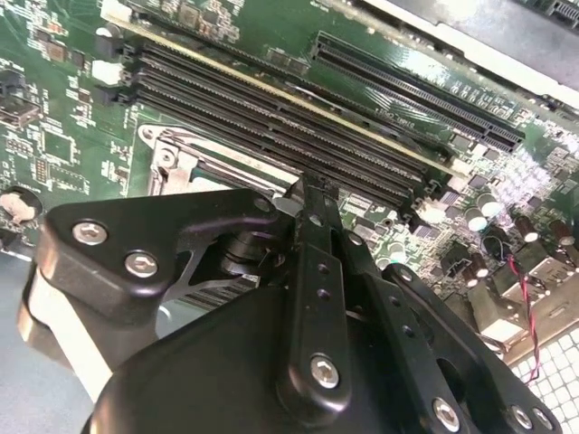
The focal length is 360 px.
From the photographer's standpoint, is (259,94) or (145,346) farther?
(259,94)

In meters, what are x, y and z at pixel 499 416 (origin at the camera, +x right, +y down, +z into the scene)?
(0.045, 0.042, 0.075)

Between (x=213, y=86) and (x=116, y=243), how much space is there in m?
0.101

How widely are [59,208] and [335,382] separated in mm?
62

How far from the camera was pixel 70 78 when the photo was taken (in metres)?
0.161

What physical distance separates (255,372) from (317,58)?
0.111 metres

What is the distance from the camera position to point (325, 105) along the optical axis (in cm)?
14.4

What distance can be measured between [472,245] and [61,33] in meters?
0.215

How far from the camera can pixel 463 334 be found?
97 mm

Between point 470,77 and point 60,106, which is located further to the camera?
point 60,106

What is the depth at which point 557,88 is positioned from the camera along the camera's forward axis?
73 millimetres

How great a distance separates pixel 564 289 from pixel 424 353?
0.135 meters

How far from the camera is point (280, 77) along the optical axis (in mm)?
145

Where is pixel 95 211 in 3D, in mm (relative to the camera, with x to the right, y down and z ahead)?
(-40, -1, 75)

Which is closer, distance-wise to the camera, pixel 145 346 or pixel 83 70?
pixel 145 346

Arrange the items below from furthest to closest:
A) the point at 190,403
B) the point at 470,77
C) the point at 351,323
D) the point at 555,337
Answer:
the point at 555,337 > the point at 470,77 > the point at 351,323 > the point at 190,403

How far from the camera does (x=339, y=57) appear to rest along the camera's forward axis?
0.429ft

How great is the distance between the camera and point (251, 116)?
157 mm

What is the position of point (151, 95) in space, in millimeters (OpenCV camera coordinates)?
(-60, -53, 157)

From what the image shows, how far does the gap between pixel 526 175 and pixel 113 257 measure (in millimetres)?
169

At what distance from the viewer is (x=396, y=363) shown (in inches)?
2.85

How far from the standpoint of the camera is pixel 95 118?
6.76 inches

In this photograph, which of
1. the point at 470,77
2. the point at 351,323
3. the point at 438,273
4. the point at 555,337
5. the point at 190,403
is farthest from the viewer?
the point at 438,273
